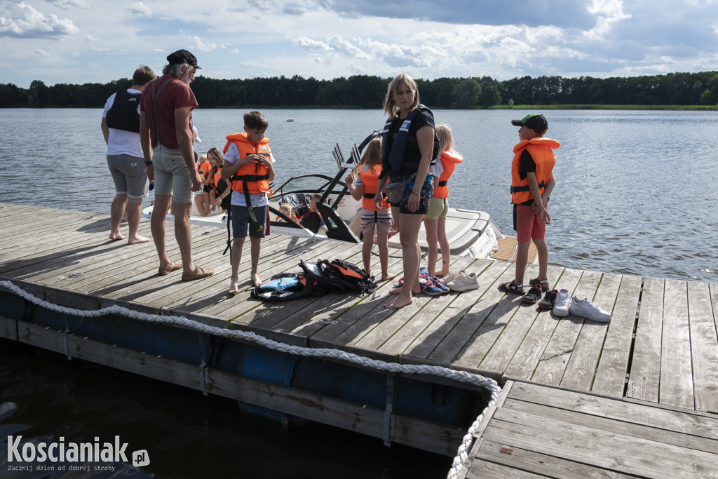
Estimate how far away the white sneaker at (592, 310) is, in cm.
422.3
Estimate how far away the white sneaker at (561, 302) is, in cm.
432.8
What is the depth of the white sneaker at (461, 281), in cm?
483.6
